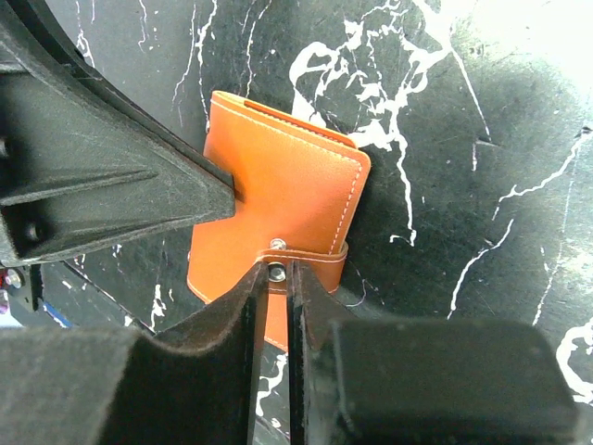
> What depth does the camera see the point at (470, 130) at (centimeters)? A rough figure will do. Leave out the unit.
13
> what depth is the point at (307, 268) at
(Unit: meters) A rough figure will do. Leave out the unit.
0.13
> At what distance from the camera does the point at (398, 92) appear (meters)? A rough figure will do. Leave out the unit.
0.14
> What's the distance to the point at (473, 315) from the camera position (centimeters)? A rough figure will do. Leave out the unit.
15
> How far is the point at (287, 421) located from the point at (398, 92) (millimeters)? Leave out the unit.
197
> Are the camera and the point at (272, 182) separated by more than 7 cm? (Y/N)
Y
